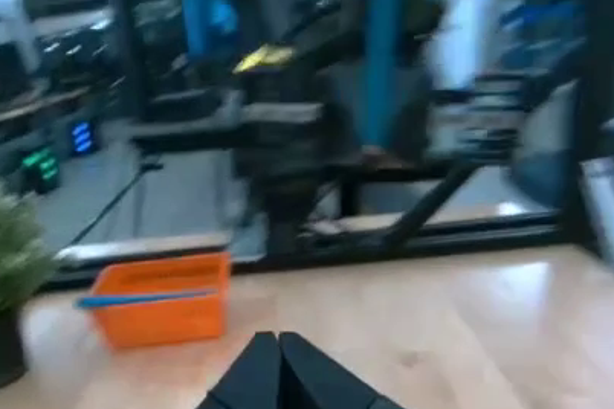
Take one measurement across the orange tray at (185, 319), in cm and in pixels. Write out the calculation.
Actual size: about 13.7 cm
Edges: (93, 309), (225, 294)
Size in pixels = sqrt((225 - 93)^2 + (309 - 294)^2) = 133 px
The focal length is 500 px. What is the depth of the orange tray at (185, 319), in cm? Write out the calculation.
Depth = focal length * actual size / size in pixels = 500 * 13.7 / 133 = 51.5 cm
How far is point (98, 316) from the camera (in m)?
0.52
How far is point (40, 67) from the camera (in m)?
4.63
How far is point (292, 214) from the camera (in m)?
0.66
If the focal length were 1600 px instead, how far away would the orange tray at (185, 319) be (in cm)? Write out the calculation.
Depth = focal length * actual size / size in pixels = 1600 * 13.7 / 133 = 164.8 cm
